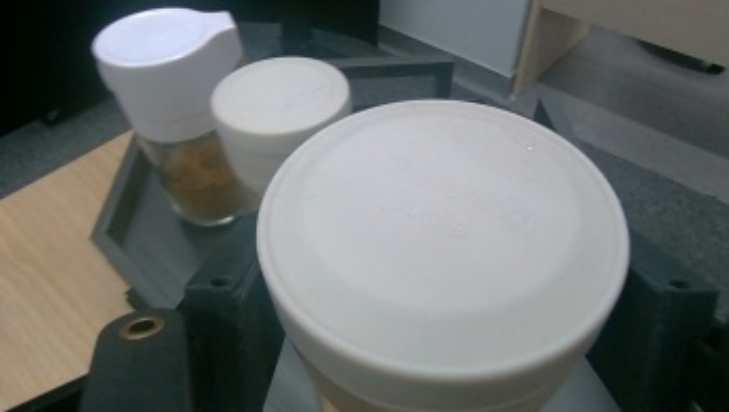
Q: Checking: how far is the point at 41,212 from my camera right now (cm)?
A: 54.3 cm
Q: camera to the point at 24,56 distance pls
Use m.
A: 1.393 m
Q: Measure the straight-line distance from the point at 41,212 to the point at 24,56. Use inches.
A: 45.1 in
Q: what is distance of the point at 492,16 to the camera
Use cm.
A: 150.5 cm
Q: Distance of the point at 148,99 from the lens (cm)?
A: 22.9 cm
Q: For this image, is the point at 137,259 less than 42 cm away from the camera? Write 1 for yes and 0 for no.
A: 1
